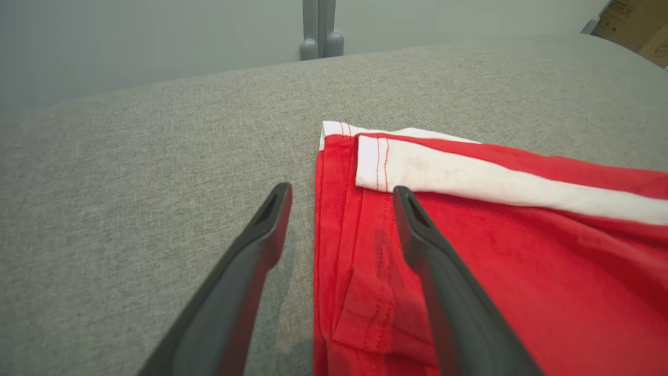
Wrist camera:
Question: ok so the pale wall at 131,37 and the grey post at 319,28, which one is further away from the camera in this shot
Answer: grey post

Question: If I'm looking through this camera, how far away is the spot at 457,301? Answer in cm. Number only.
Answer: 6.4

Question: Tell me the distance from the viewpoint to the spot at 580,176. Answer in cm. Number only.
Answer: 14.6

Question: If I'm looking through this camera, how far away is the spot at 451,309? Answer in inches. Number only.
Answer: 2.5

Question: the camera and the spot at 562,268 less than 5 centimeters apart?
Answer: no

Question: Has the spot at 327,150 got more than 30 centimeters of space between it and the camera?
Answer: no

